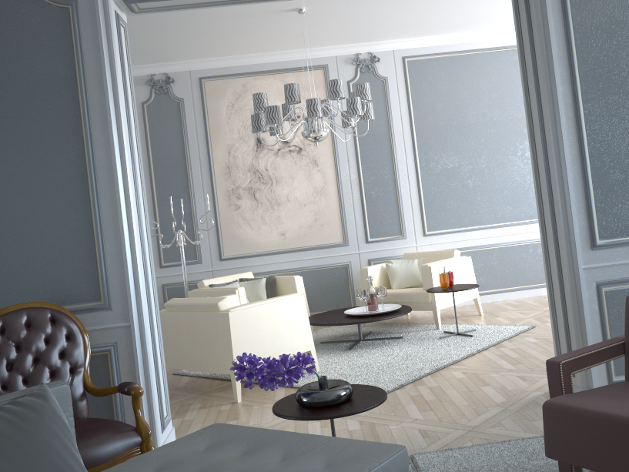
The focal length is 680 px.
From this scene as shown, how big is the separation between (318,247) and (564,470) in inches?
182

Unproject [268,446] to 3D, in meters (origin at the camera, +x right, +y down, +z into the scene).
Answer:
(-0.14, 0.64, 2.13)

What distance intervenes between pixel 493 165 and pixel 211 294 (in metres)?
3.12

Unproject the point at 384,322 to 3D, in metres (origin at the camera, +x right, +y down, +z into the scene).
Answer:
(0.66, 0.81, 6.49)

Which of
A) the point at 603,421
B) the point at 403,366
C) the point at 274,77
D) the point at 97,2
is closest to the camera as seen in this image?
the point at 603,421

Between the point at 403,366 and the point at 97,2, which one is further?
the point at 403,366

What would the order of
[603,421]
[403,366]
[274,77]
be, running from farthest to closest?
1. [274,77]
2. [403,366]
3. [603,421]

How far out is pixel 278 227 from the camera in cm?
685

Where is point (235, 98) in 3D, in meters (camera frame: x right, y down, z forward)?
(-0.79, -1.37, 6.81)

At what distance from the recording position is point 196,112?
680 centimetres

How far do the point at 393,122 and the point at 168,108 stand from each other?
2252 millimetres

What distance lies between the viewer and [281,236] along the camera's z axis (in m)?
6.85

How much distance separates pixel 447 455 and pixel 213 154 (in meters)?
4.60

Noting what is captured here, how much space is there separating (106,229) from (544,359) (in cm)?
276

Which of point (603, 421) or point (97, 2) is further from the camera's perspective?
point (97, 2)

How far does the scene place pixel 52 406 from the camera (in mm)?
1789

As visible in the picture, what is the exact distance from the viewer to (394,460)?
75.3 inches

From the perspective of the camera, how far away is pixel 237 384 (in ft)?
13.7

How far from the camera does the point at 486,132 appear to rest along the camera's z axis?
688 cm

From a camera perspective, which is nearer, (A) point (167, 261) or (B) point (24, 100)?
(B) point (24, 100)

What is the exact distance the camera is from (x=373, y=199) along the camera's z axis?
686 cm

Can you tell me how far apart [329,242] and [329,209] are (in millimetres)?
332

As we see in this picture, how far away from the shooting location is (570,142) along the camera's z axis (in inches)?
127
